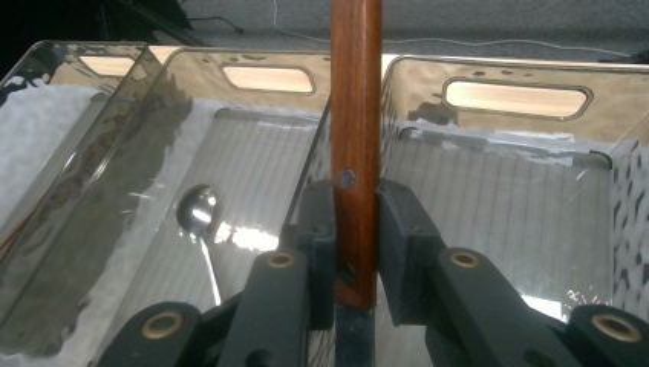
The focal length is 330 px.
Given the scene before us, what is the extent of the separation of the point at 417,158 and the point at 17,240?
0.29 meters

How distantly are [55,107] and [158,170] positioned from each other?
0.19m

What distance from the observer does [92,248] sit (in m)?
0.24

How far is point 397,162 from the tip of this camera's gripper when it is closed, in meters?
0.17

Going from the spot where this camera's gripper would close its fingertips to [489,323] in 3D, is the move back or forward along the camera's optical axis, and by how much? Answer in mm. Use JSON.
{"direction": "back", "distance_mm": 62}

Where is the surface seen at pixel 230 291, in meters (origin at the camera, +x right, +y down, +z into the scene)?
(-0.070, 0.081, 0.249)

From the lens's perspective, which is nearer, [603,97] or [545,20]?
[603,97]

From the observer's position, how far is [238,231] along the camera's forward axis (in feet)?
0.89

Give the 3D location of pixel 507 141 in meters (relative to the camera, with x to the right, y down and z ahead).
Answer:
(0.140, -0.032, 0.254)

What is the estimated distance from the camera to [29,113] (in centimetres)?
34.4

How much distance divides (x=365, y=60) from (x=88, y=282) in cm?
25.9

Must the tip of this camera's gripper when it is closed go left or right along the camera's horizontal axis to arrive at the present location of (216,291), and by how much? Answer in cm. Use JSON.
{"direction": "left", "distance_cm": 9.0}

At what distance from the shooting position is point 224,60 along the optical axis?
0.27 meters

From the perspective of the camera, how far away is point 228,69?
282mm

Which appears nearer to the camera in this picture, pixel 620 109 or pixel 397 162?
pixel 620 109

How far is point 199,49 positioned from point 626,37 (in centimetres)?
132.9

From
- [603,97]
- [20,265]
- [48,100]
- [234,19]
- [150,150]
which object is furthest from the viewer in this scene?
[234,19]

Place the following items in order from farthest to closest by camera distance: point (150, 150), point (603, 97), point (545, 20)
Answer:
point (545, 20) > point (150, 150) > point (603, 97)

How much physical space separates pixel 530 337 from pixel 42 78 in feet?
1.53

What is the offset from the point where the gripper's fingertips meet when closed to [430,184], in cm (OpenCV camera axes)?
(7.3, -0.6, 14.3)

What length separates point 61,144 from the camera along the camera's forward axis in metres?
0.38

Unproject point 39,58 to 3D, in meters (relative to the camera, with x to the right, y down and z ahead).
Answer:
(-0.297, -0.130, 0.344)

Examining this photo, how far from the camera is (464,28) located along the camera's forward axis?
1227 mm

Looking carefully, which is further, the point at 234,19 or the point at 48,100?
the point at 234,19

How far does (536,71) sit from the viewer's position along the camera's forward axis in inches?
7.68

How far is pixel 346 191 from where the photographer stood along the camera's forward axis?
88 mm

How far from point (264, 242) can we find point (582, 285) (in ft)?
0.71
